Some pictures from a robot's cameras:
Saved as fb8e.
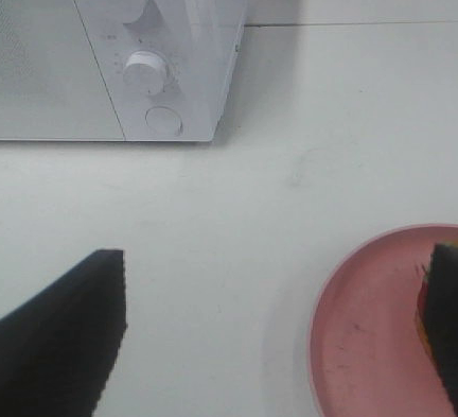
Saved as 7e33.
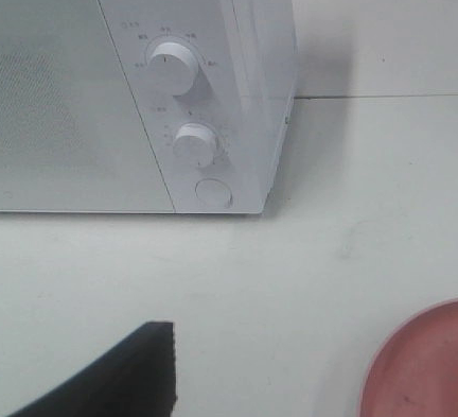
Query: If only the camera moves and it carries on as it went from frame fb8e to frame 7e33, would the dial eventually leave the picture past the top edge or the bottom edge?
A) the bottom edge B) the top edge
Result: A
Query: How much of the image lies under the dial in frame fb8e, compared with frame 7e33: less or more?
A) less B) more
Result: B
